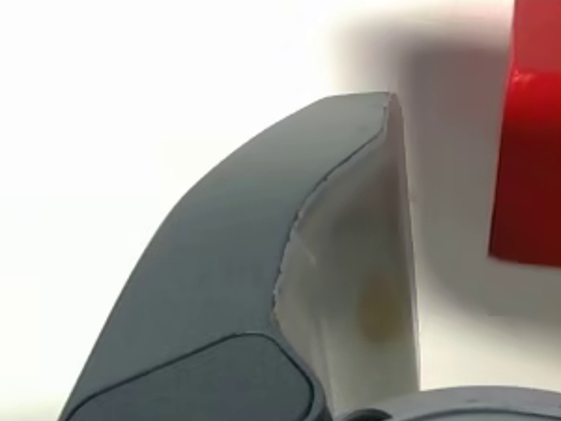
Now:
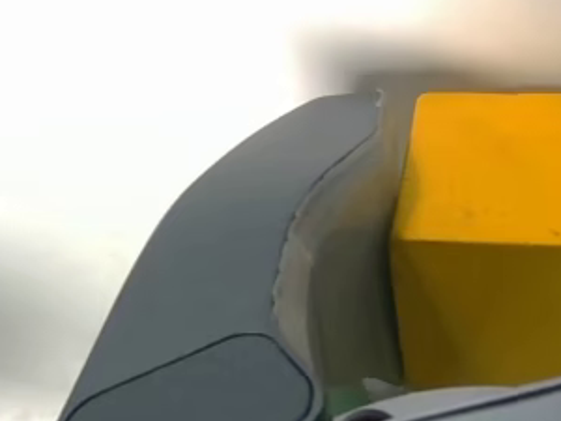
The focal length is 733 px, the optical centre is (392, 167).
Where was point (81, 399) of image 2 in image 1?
on the gripper
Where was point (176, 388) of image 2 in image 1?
on the gripper
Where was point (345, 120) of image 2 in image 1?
moved
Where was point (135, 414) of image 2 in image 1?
on the gripper
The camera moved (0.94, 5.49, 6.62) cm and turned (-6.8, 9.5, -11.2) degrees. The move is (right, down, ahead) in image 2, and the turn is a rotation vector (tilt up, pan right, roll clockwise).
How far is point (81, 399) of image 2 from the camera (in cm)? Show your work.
In image 1: it moves with the camera, so can't triangulate
Depth ≈ 7.1 cm
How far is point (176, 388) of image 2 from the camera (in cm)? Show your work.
In image 1: it moves with the camera, so can't triangulate
Depth ≈ 7.1 cm
